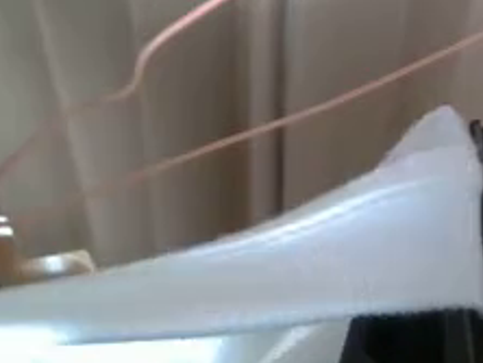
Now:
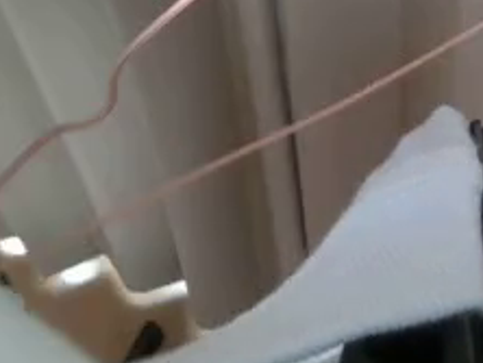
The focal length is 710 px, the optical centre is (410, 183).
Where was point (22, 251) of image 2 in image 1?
[7, 232]
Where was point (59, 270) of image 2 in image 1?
[40, 256]
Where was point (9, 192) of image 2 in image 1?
[9, 169]
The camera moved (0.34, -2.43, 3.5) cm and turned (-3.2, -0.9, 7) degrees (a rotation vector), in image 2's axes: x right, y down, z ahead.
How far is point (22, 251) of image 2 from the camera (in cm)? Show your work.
Match in image 1: (7, 232)
Lens distortion: too large to triangulate
Estimated depth ≈ 142.7 cm
